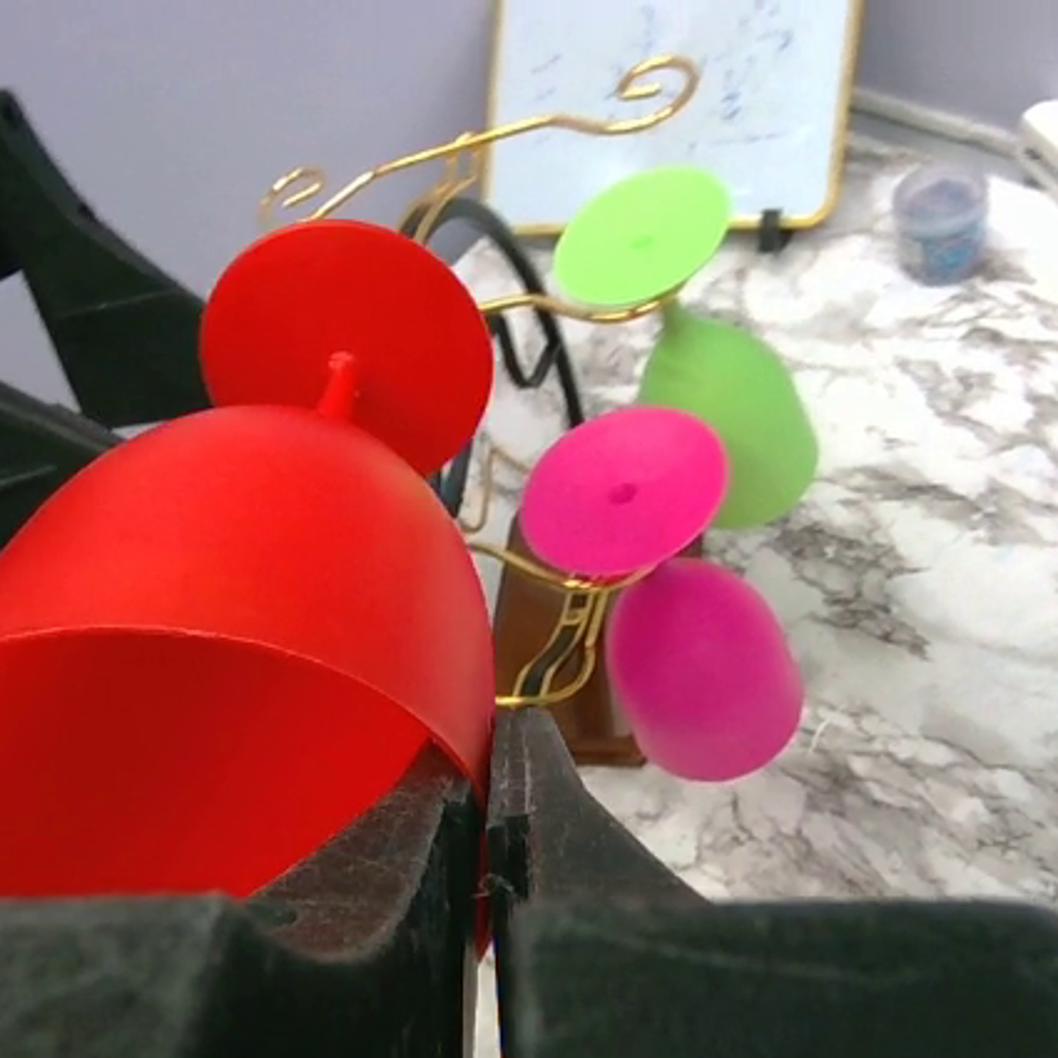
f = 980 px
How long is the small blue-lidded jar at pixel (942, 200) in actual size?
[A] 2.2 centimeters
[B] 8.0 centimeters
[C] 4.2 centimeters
[B] 8.0 centimeters
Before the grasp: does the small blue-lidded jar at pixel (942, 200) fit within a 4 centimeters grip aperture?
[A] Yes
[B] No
[B] No
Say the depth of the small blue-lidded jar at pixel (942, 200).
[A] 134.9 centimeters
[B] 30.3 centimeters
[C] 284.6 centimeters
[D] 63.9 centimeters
[D] 63.9 centimeters
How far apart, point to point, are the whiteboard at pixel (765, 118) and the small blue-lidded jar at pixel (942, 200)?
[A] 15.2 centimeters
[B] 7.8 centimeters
[A] 15.2 centimeters
